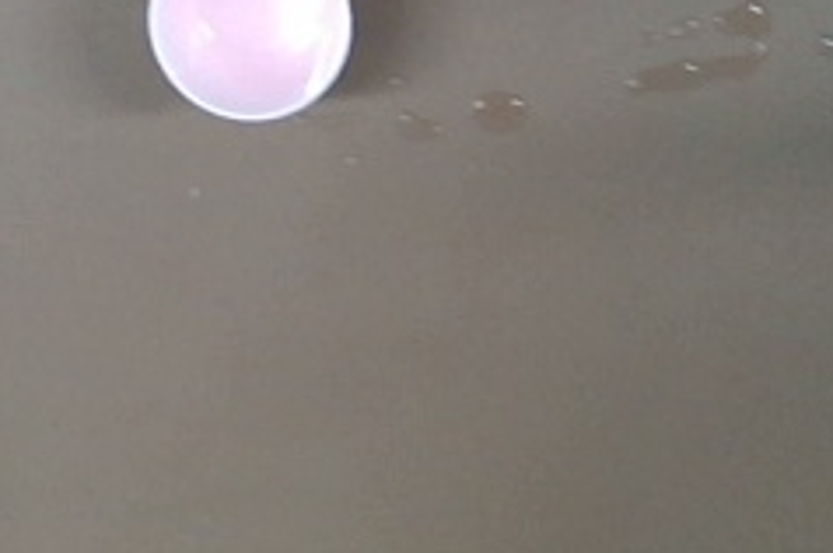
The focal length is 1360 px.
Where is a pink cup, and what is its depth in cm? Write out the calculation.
Pixel: (250, 22)
Edge pixels: (148, 22), (351, 22)
Apparent size = 351 − 148 = 203 px
Physical size ≈ 8.0 cm
Distance = focal length × physical size / apparent size = 1360 × 8.0 / 203 = 53.6 cm
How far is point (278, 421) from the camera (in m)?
0.655
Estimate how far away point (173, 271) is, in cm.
63.8
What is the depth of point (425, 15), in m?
0.601
